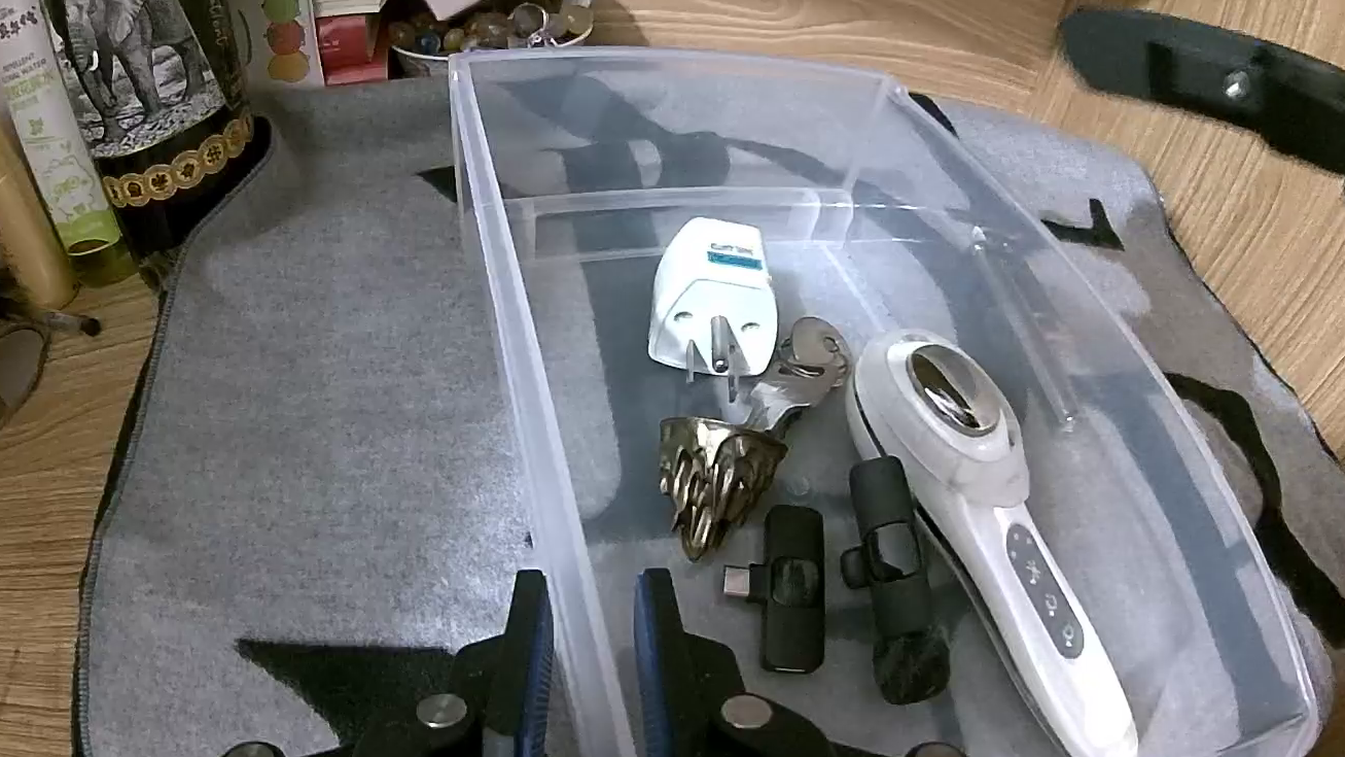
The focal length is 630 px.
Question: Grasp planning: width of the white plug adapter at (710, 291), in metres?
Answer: 0.036 metres or so.

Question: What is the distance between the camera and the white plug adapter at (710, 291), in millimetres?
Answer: Somewhere near 166 millimetres.

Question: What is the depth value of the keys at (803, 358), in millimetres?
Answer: Around 189 millimetres.

